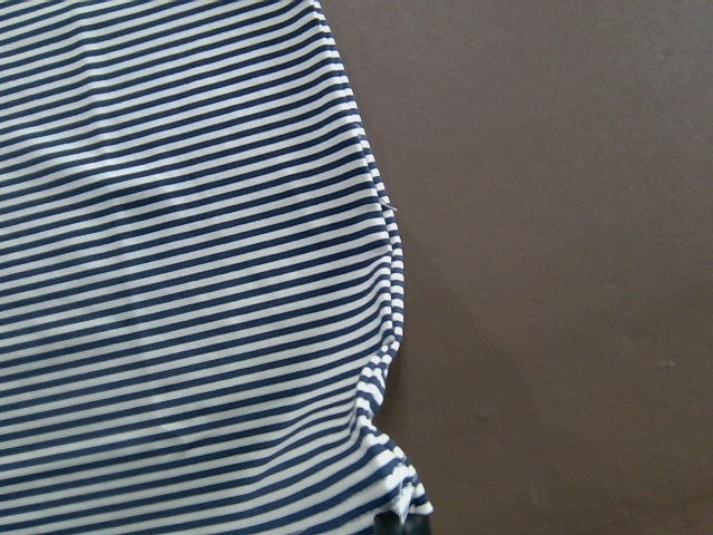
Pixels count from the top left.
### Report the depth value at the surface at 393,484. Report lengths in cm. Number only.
16

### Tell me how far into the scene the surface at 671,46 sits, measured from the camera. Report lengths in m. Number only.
0.22

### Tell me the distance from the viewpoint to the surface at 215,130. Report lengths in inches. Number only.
9

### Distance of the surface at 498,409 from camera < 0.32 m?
yes

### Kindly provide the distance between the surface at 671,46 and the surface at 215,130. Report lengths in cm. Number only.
20

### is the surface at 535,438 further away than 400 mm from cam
no

